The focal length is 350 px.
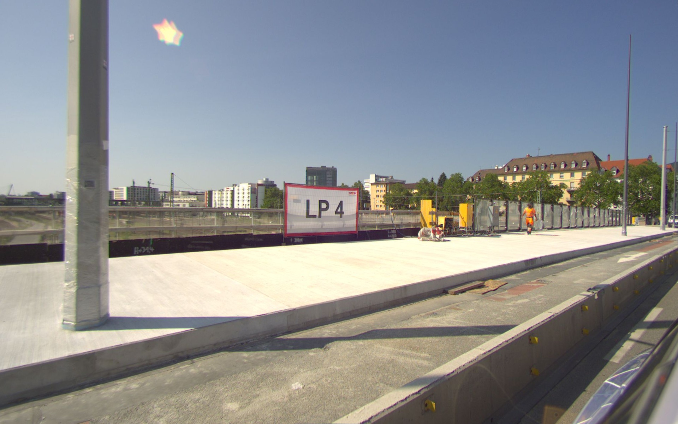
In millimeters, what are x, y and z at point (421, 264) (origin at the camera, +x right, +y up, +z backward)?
(2033, -1262, -8144)

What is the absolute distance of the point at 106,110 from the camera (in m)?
3.94

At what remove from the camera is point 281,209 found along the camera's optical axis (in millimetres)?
11718

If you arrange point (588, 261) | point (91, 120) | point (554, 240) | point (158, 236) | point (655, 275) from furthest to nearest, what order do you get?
point (554, 240), point (588, 261), point (158, 236), point (655, 275), point (91, 120)

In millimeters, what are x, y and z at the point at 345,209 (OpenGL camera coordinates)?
(417, -45, -13376)

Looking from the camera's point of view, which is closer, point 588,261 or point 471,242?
point 588,261

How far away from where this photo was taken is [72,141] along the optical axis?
378 centimetres

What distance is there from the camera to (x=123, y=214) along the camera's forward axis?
8773 mm

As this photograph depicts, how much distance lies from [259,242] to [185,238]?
227cm

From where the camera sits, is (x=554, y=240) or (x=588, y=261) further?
(x=554, y=240)

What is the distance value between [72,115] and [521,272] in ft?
31.0

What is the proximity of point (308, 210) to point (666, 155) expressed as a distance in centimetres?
3911

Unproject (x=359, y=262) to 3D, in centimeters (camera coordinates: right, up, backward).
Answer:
(59, -122, -813)

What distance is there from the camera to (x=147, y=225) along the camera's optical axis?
9.15m

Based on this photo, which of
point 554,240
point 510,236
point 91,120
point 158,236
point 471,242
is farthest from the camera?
point 510,236

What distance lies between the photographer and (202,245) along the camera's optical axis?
10039mm

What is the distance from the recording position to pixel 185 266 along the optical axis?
23.4ft

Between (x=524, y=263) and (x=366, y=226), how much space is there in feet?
20.4

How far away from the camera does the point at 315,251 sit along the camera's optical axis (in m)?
9.65

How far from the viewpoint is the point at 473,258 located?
30.3 feet

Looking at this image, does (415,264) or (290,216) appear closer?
(415,264)

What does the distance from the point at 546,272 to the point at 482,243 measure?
3936 mm

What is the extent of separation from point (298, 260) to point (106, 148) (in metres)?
4.98
